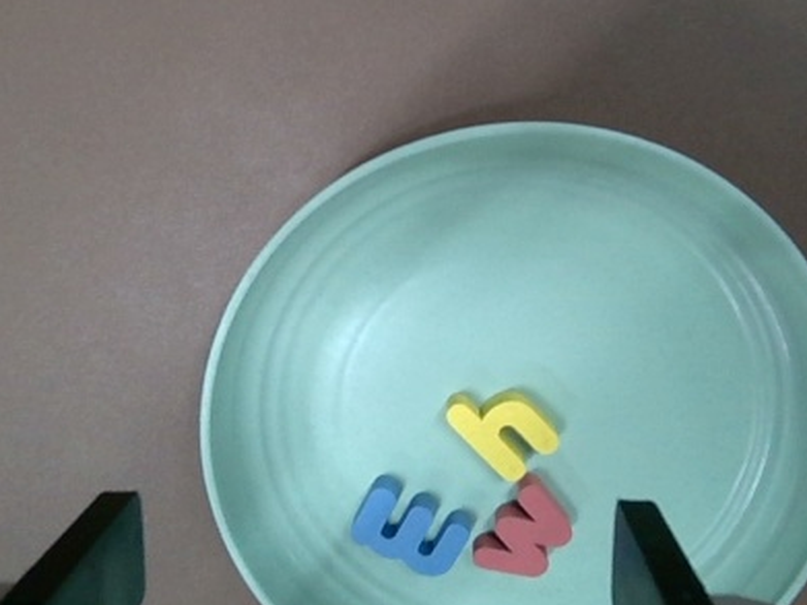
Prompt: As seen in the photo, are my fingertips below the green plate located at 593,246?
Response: Yes.

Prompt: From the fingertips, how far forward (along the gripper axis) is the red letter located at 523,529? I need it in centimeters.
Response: 10.0cm.

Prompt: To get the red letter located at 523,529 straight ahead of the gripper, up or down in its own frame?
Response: Down.

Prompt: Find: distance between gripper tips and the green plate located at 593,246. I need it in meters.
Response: 0.122m.

